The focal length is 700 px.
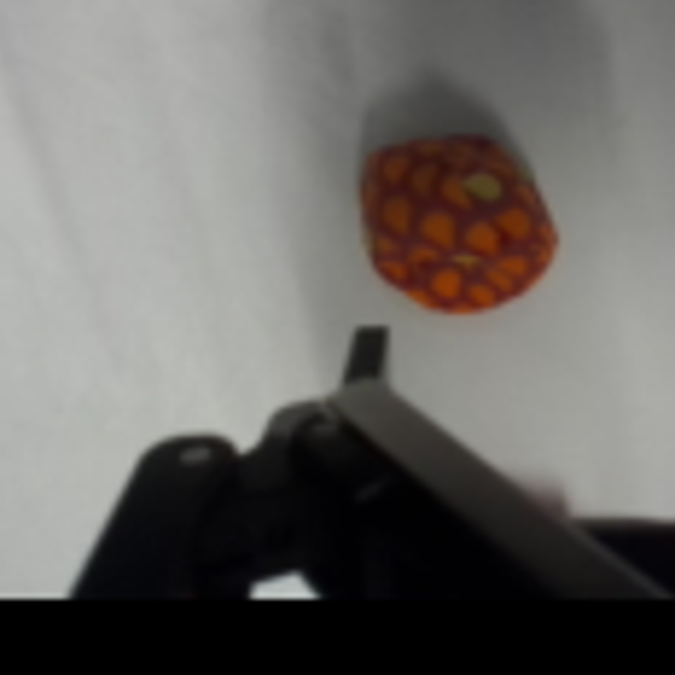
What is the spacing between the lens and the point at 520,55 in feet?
0.781

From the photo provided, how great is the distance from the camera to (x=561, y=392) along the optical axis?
0.291m

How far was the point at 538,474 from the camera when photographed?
0.308m

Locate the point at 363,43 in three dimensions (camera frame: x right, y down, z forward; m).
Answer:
(0.009, -0.106, 0.245)

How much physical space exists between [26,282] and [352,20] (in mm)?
168

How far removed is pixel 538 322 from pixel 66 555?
0.239 meters

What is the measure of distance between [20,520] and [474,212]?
0.258 m

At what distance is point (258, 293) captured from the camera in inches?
11.46

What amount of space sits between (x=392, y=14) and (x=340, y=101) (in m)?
0.037

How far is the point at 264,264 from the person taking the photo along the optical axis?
0.936ft

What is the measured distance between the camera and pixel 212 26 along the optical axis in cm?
25.0

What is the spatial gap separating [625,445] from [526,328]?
0.070 meters

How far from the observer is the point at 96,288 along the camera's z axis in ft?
0.983

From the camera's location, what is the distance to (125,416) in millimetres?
323

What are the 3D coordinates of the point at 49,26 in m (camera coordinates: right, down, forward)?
(-0.103, -0.113, 0.259)

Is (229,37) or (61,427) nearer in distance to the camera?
(229,37)

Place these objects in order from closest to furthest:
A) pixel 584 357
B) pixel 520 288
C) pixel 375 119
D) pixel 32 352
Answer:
pixel 520 288, pixel 375 119, pixel 584 357, pixel 32 352

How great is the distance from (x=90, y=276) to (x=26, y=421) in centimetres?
7.5

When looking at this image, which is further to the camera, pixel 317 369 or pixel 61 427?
pixel 61 427

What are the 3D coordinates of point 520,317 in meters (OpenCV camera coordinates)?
(0.074, -0.008, 0.279)

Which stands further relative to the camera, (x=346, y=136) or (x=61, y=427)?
(x=61, y=427)

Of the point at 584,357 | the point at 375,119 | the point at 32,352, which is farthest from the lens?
the point at 32,352

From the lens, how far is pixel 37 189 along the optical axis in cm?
28.5
